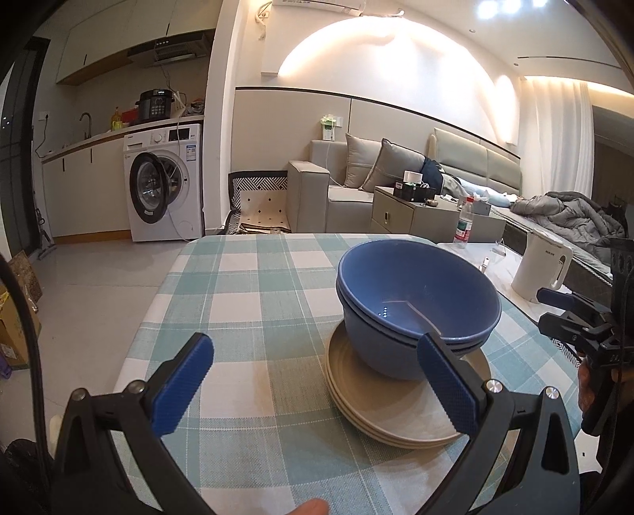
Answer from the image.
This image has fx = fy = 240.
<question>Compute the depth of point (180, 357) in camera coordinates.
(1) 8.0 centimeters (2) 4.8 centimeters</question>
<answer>1</answer>
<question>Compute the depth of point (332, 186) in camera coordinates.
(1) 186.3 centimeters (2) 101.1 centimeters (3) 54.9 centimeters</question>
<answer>1</answer>
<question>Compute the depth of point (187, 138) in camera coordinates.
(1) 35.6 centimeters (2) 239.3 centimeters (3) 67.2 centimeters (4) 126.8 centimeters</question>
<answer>4</answer>
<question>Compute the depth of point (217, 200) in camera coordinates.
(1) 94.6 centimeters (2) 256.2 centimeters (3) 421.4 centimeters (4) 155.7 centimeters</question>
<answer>4</answer>
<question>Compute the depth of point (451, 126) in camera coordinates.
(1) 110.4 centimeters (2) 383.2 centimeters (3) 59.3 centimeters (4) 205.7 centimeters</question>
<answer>4</answer>
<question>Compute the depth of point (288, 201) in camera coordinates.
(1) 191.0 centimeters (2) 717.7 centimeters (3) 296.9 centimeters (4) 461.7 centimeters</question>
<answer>1</answer>
